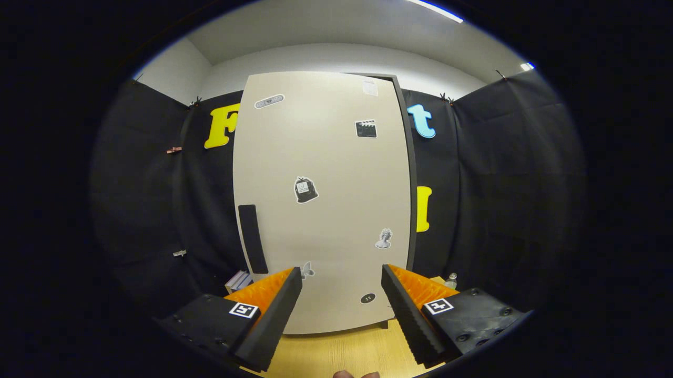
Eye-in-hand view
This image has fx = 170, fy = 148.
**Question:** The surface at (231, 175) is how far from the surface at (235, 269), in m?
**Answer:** approx. 0.592 meters

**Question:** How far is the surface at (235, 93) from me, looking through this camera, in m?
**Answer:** approx. 0.695 meters

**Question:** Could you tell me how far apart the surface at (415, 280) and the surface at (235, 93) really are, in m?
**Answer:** approx. 1.187 meters

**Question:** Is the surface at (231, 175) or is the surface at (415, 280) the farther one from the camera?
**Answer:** the surface at (231, 175)

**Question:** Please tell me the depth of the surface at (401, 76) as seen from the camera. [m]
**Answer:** approx. 0.862 meters

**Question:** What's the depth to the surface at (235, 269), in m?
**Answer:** approx. 0.748 meters

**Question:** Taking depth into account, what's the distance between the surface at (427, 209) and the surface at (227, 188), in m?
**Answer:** approx. 1.100 meters

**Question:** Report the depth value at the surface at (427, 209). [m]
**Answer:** approx. 0.916 meters

